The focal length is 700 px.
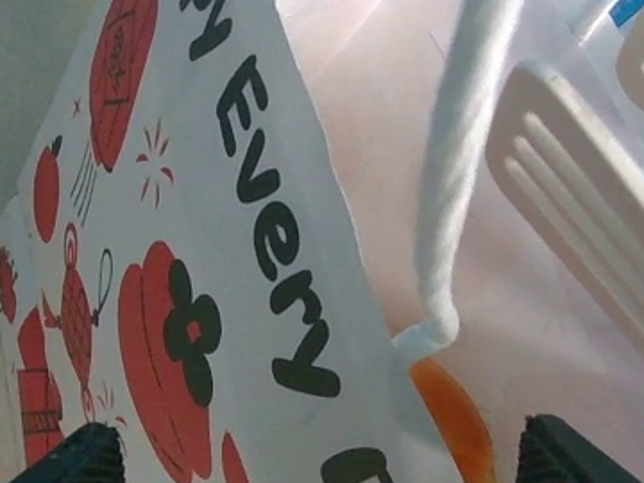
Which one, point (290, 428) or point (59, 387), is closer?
point (290, 428)

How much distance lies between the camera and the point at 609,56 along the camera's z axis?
197 millimetres

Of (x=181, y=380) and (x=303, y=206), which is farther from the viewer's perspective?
(x=181, y=380)

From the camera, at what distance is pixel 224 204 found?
0.137m

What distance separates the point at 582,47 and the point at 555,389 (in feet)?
0.323

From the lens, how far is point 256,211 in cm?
12.7

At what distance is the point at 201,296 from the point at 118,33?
81 mm

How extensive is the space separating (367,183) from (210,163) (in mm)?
126

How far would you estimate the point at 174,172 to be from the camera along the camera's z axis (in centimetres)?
15.6

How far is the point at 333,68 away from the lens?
25.4 cm

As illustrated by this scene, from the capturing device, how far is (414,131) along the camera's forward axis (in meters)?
0.244

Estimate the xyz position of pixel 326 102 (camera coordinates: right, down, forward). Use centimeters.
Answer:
(0.2, -5.2, 26.0)

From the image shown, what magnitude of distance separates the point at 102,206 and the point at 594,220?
13.3 centimetres

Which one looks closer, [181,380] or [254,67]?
[254,67]

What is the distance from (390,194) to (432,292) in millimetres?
165

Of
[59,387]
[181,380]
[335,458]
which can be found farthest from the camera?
[59,387]

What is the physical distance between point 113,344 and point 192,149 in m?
0.074

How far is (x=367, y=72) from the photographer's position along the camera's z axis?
249 mm

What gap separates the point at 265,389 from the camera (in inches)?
5.06

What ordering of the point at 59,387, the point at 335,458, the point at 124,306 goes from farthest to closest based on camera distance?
the point at 59,387 → the point at 124,306 → the point at 335,458

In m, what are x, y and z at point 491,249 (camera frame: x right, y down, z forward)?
(0.052, 0.002, 0.218)

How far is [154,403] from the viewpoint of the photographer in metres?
0.173

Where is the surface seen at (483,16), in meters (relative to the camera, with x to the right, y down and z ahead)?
(0.017, -0.024, 0.073)
